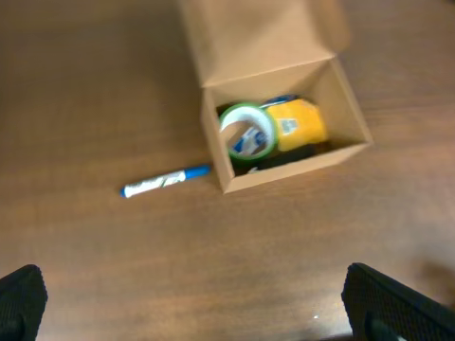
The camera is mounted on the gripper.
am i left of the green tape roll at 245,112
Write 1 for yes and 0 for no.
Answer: 1
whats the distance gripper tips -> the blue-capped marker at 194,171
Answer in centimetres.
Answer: Around 38.1 centimetres
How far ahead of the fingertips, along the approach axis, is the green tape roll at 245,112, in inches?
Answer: Around 15.5 inches
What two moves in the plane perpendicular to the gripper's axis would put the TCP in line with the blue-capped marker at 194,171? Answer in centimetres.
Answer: Left 0.6 centimetres; down 13.8 centimetres
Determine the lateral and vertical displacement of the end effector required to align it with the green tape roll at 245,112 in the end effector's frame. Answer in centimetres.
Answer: Right 7.2 centimetres; down 5.5 centimetres
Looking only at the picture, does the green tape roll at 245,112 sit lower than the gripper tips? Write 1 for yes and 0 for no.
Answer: 0
